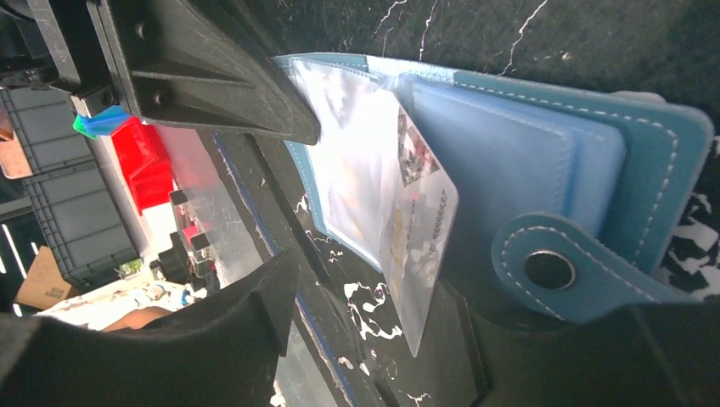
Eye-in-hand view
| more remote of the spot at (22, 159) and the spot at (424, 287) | The spot at (22, 159) |
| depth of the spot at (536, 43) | 3 inches |
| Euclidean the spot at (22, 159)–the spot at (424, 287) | 105 inches |
